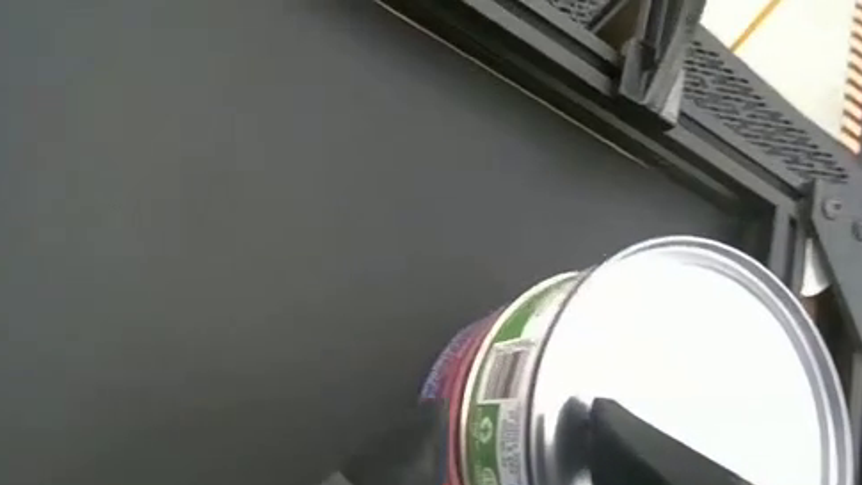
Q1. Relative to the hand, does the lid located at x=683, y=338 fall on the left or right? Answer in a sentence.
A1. Measured against the claw, the lid located at x=683, y=338 lies right.

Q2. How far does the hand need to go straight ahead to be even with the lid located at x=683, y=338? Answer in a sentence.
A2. The approach depth from the fingertips to the lid located at x=683, y=338 is about 14mm.

